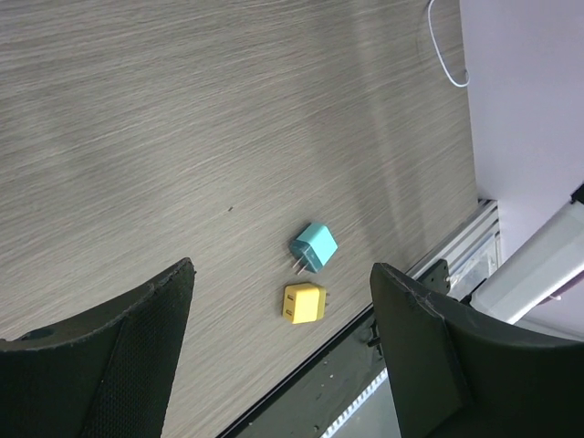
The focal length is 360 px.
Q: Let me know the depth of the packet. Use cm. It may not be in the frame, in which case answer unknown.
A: unknown
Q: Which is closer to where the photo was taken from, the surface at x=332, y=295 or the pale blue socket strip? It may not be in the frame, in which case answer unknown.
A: unknown
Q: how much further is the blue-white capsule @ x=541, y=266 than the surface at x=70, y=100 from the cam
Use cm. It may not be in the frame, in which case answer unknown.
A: unknown
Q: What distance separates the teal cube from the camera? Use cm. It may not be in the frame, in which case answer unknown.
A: Around 40.7cm.
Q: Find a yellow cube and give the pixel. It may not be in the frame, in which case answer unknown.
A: x=303, y=304
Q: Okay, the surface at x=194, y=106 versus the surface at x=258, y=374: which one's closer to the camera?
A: The surface at x=194, y=106.
